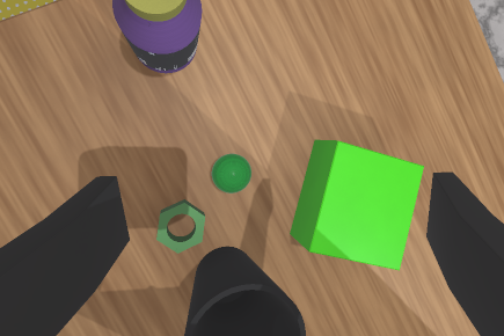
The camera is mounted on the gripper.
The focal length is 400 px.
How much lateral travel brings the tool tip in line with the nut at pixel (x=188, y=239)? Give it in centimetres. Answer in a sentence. In the left-right direction, the nut at pixel (x=188, y=239) is displaced from the claw by 8.0cm left.
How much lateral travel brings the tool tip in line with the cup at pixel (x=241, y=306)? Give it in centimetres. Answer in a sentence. In the left-right direction, the cup at pixel (x=241, y=306) is displaced from the claw by 4.2cm left.
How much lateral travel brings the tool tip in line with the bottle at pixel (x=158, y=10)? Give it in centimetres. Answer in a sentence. In the left-right direction, the bottle at pixel (x=158, y=10) is displaced from the claw by 6.1cm left.
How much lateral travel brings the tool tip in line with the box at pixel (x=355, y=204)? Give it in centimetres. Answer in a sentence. In the left-right direction, the box at pixel (x=355, y=204) is displaced from the claw by 4.3cm right.
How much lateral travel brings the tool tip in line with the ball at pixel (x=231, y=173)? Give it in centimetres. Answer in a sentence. In the left-right direction, the ball at pixel (x=231, y=173) is displaced from the claw by 4.8cm left.
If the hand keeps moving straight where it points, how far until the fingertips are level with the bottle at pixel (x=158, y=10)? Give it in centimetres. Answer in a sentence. For the fingertips to be even with the bottle at pixel (x=158, y=10), the arm must advance 9.9cm.
